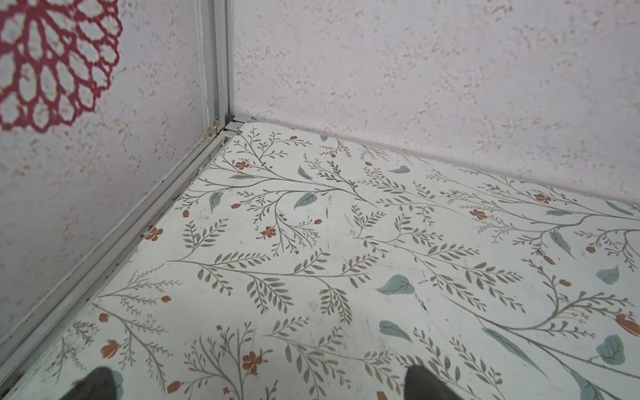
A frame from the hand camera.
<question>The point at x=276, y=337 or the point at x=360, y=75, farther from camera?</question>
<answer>point at x=360, y=75</answer>
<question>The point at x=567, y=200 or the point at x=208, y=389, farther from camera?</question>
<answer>point at x=567, y=200</answer>
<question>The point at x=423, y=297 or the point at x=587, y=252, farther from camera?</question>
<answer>point at x=587, y=252</answer>
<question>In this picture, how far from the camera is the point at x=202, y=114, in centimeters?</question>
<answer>45.1</answer>
